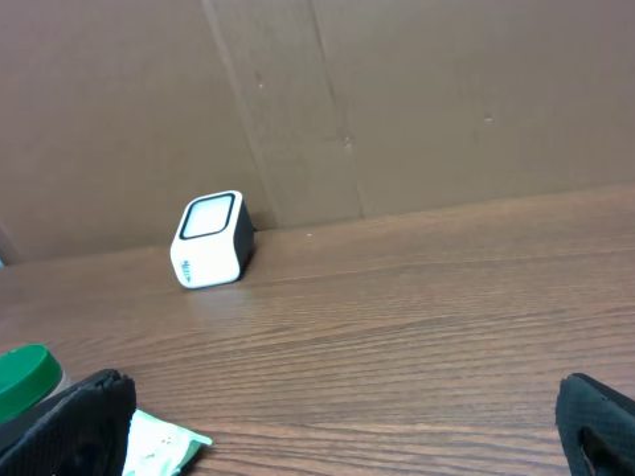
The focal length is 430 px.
Which object lies further away from the lens, pixel (308, 168) or pixel (601, 263)?
pixel (308, 168)
So how far is the brown cardboard wall near (490, 91) from pixel (316, 250)? Measure in cm. Round it.
31 centimetres
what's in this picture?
a small white and black box-shaped object sits on a wood-grain surface in front of a plain brown backing, with a green-lidded container and a pale green and white item at the lower left and dark gripper fingers at the bottom edges.
Find the depth of the brown cardboard wall near (490, 91). Measure in cm. Round it.
52 centimetres
Checking: how far is pixel (613, 58) from my camera right now? Measure in cm. Round it.
47 centimetres
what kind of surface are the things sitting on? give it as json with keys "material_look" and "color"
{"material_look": "wood grain", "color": "brown"}
